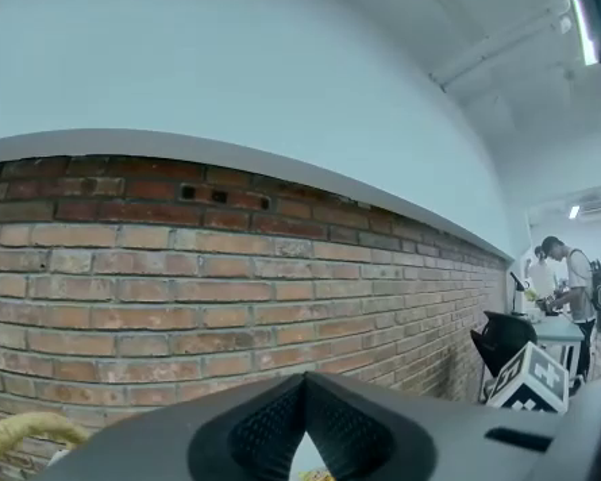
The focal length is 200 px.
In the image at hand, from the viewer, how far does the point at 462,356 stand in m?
0.972

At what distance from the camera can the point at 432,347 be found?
2.631 feet

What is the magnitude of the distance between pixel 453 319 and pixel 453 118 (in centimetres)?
147.2

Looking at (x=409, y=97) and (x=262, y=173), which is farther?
(x=409, y=97)

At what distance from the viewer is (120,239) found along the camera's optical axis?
0.366 metres

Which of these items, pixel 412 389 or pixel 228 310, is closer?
pixel 228 310

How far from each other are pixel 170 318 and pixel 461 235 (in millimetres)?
1385

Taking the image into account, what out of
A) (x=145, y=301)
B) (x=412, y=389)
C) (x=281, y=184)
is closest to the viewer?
(x=145, y=301)

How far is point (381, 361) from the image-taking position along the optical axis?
0.626 m

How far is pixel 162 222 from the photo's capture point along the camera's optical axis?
0.418m

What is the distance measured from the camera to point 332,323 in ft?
1.854

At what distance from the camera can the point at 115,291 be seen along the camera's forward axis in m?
0.337

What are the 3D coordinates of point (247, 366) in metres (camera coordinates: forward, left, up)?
(0.426, 0.130, -0.302)

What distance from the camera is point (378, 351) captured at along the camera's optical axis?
24.71 inches

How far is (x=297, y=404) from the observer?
83mm

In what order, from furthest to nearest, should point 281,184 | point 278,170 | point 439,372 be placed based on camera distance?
point 439,372
point 281,184
point 278,170

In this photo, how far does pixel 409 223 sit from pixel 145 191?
3.169 ft

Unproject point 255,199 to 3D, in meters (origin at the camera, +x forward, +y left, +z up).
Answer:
(0.538, 0.117, 0.111)

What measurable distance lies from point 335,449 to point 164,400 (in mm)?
483

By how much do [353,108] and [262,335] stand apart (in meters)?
0.721

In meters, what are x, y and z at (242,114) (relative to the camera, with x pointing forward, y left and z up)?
(0.409, 0.123, 0.275)

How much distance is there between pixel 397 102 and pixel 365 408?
3.541 ft

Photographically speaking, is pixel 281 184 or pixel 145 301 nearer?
pixel 145 301
